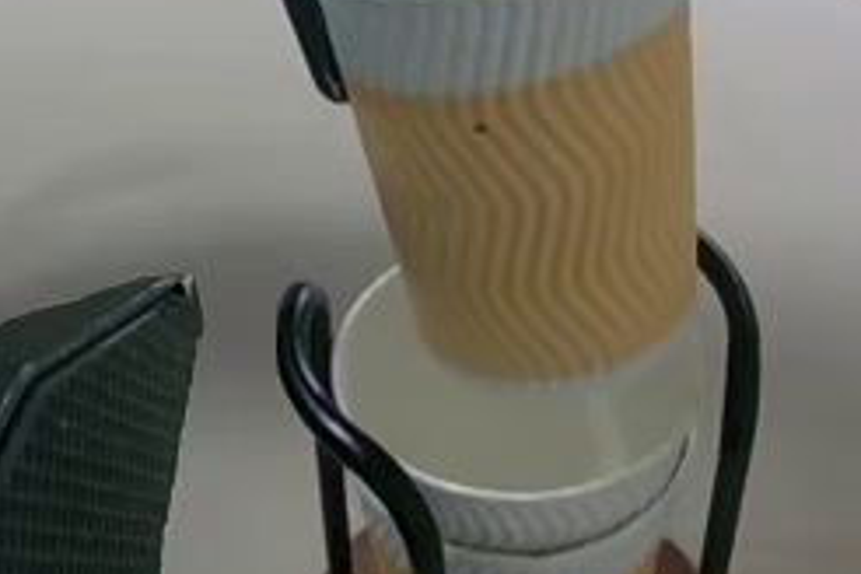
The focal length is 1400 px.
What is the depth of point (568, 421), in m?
0.24
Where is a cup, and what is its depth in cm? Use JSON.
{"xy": [523, 85], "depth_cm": 20.6}
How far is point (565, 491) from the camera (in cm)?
23.9
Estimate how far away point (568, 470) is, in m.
0.24
